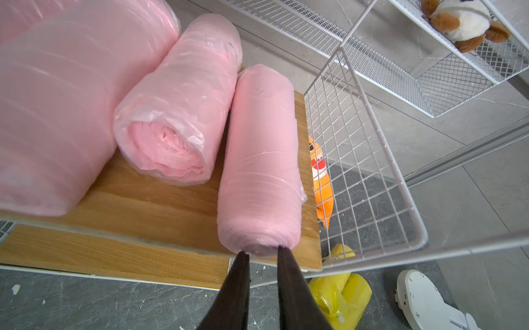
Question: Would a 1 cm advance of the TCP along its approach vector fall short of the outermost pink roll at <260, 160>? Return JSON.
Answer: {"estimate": true}

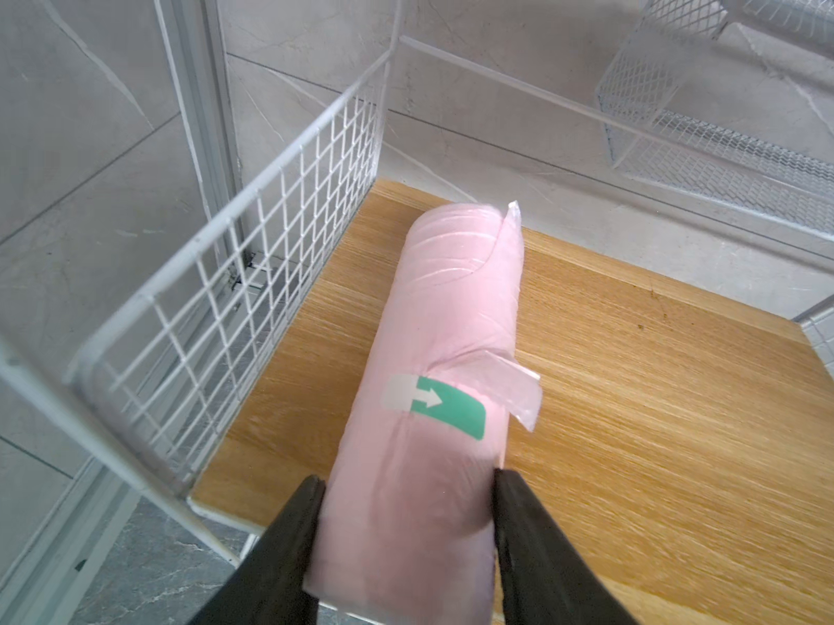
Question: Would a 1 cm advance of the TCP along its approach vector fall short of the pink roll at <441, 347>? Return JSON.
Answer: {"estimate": true}

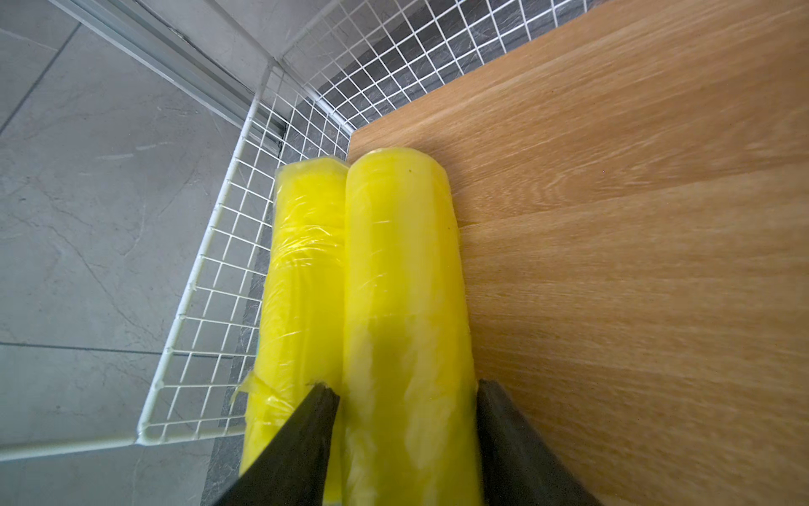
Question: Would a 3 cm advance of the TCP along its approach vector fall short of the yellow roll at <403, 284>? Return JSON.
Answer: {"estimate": false}

